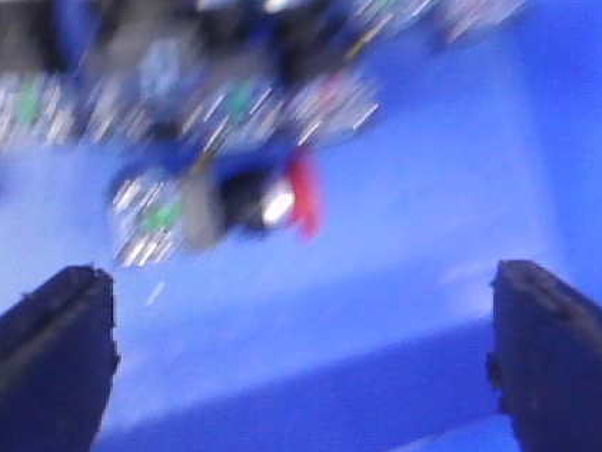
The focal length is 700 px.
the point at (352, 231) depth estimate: 0.31 metres.
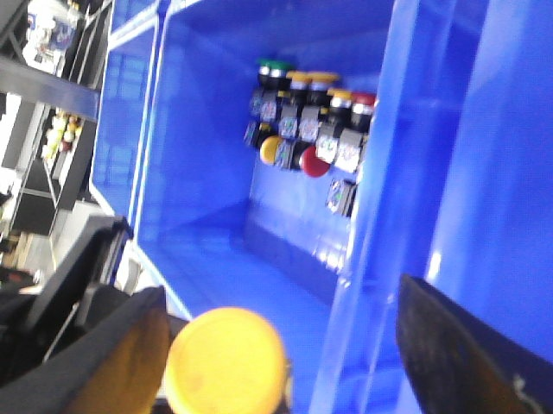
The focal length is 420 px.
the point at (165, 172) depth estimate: 0.54 metres.
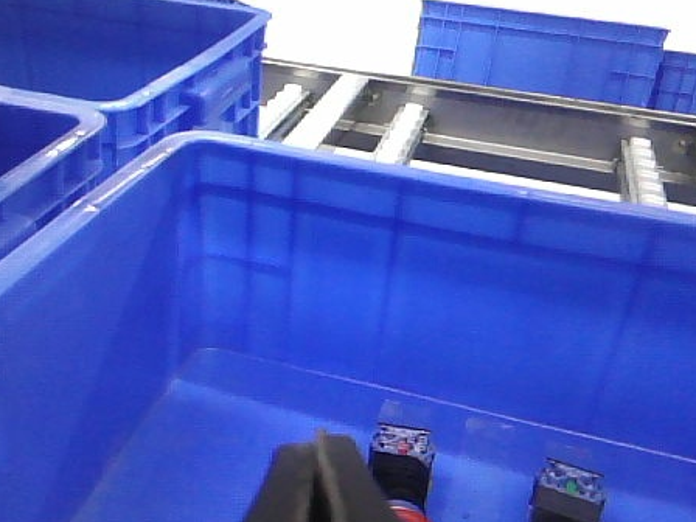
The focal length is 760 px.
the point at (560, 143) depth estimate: 1.10 metres.
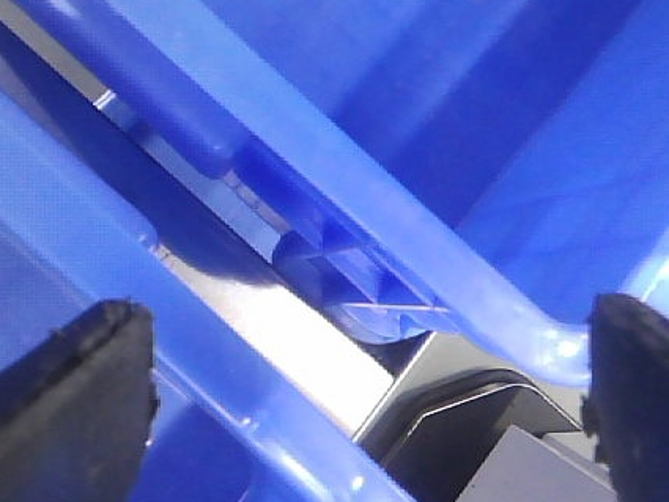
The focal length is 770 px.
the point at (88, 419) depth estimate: 0.10 metres.
